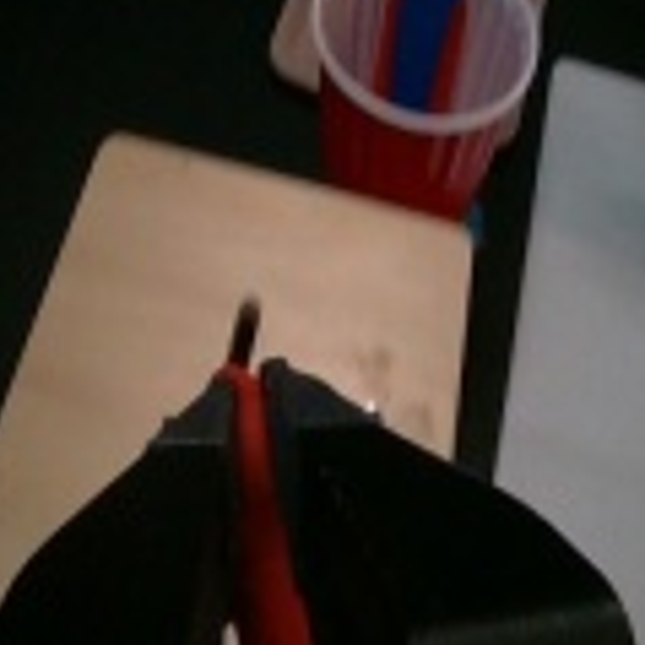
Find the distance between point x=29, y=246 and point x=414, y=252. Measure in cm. 20.2 cm
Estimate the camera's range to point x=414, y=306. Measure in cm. 30.1 cm
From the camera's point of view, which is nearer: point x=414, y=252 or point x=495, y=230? point x=414, y=252
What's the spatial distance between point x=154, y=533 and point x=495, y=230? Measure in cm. 35.6 cm
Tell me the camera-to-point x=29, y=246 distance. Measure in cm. 40.7 cm
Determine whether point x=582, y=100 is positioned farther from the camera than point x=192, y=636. yes
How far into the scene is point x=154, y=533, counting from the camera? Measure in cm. 9.0 cm
